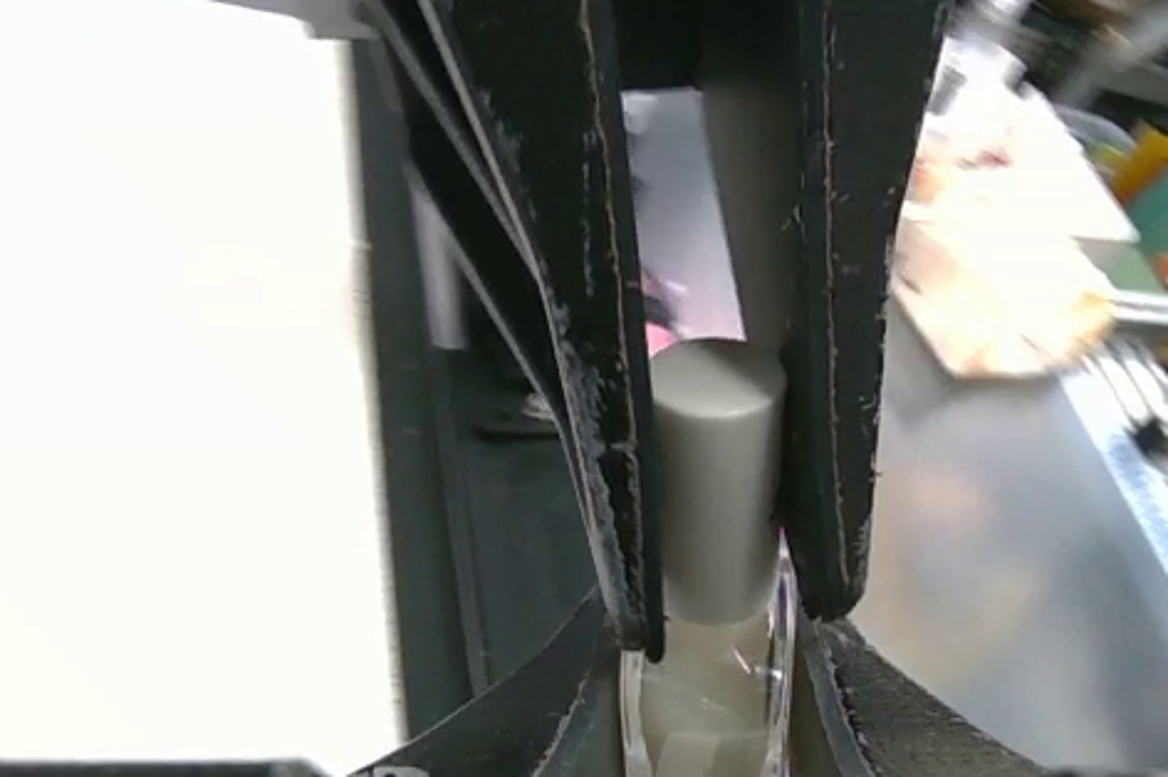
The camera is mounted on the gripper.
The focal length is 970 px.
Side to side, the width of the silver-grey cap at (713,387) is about 12 mm.
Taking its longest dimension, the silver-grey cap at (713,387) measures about 32 mm.
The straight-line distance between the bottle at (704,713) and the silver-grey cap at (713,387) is 41 mm.
